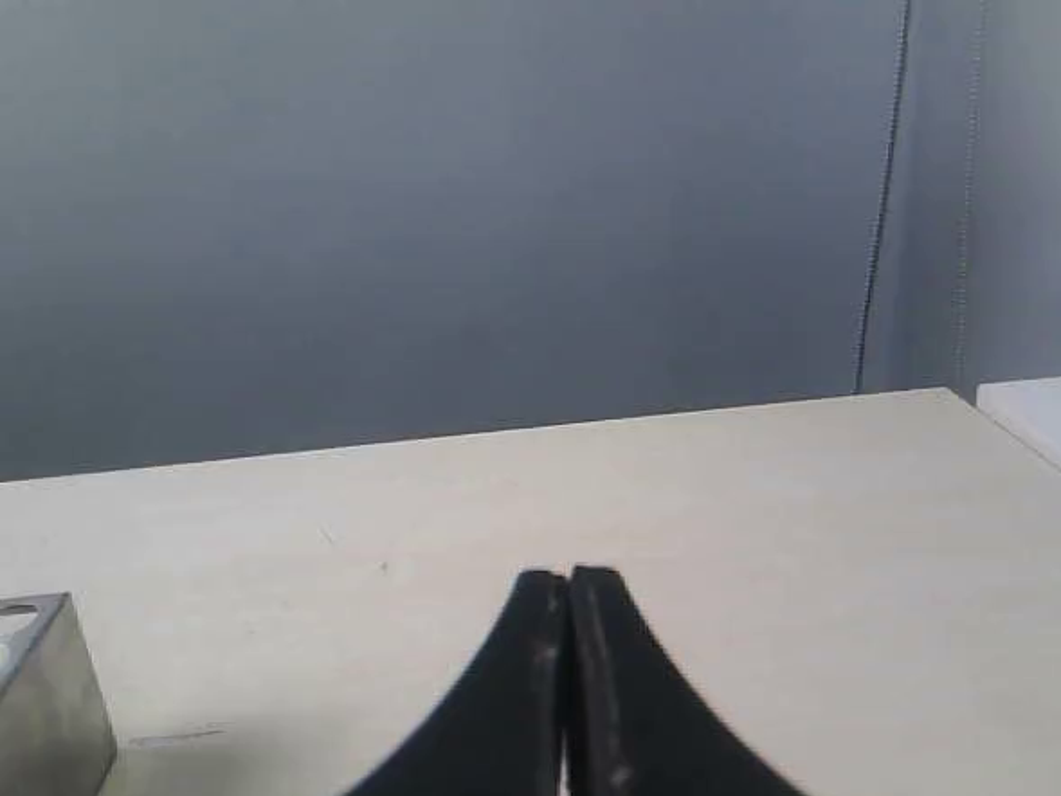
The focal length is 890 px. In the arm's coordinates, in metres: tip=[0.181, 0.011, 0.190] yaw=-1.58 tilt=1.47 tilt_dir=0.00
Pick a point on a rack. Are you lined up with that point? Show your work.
Rack: at (45, 723)
Going straight down, the gripper lands: below the image
Gap right in the image ≈ -0.217 m
Gap up in the image ≈ 0.163 m
Image right, in the arm's axes = (cos(yaw), sin(yaw)) = (cos(-1.58), sin(-1.58)) = (-0.009, -1.000)
Image up, in the arm's axes = (-sin(yaw), cos(yaw)) = (1.000, -0.009)
Move = gap right * image right + gap up * image up = -0.217 * (-0.009, -1.000) + 0.163 * (1.000, -0.009) = (0.165, 0.216) m
Goal = tip + move = (0.181, 0.011) + (0.165, 0.216) = (0.346, 0.227) m
Length of the move = sqrt(0.165^2 + 0.216^2) = 0.272 m
Lined up (within 0.02 m)? 0.272 >= 0.02, so no
